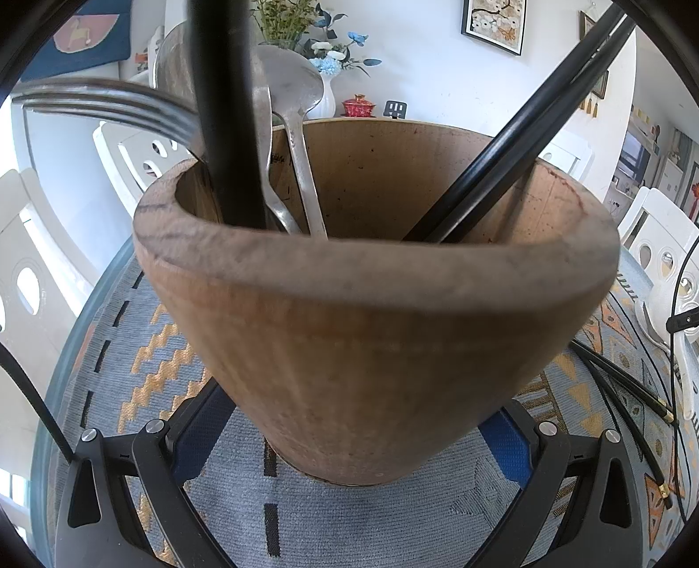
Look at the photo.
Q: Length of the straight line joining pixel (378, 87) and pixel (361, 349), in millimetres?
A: Approximately 979 mm
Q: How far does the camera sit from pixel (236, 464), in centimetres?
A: Approximately 9.9 cm
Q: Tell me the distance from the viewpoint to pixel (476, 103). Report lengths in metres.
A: Approximately 0.792 m
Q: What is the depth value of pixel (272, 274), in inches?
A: Approximately 1.1 in
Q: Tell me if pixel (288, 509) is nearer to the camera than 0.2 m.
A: Yes
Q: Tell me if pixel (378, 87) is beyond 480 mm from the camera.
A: Yes
